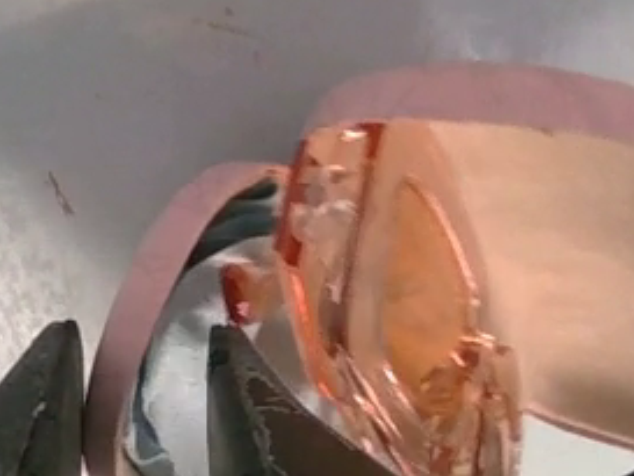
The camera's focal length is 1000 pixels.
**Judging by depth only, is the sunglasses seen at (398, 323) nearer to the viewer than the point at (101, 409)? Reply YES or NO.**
NO

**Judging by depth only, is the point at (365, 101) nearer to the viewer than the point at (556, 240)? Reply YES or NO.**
YES

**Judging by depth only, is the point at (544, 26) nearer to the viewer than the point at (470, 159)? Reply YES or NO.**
NO

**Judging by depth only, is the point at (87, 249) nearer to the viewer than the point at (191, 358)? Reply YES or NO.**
NO

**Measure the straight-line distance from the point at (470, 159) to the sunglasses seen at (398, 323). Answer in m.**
0.032m

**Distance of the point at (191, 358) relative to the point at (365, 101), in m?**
0.046m

